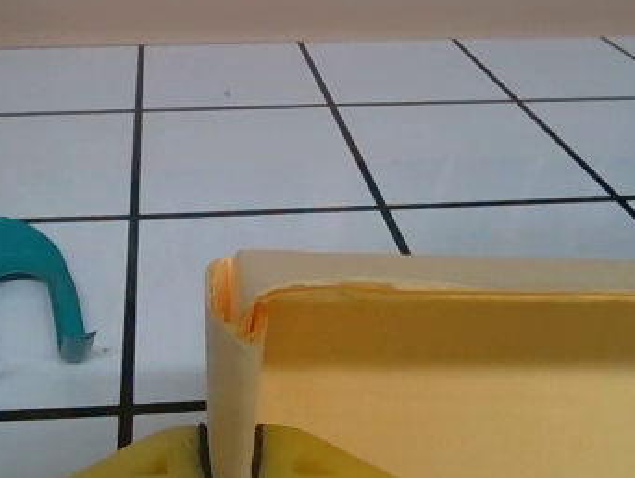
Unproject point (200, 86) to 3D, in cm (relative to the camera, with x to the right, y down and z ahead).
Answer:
(-6.4, -8.3, 39.2)

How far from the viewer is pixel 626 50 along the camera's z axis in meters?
0.481

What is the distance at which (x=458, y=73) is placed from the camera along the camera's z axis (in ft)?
1.414

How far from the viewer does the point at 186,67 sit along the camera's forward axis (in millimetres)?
415

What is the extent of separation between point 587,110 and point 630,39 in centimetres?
13.5

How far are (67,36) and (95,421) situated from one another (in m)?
0.339

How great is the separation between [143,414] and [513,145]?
22.9 centimetres

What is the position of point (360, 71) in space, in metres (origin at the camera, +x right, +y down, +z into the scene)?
(0.024, -0.096, 0.423)

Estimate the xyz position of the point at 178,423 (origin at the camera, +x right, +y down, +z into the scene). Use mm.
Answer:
(-38, 50, 199)

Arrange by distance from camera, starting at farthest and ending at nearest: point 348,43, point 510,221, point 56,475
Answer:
point 348,43, point 510,221, point 56,475

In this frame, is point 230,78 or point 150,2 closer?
point 230,78

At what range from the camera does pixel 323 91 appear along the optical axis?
15.64 inches

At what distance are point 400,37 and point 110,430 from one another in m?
0.382

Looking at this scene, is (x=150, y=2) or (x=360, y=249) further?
(x=150, y=2)

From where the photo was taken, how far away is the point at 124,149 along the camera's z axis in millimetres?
327

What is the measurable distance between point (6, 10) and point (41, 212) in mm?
235

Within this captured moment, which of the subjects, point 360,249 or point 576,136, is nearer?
point 360,249

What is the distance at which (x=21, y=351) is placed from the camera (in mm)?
215

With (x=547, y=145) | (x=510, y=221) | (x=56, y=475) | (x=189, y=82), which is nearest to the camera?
(x=56, y=475)

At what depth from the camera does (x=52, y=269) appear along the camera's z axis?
23.9 centimetres

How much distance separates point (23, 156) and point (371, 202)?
0.156 meters

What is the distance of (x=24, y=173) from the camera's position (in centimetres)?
30.3

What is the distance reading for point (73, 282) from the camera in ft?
0.770
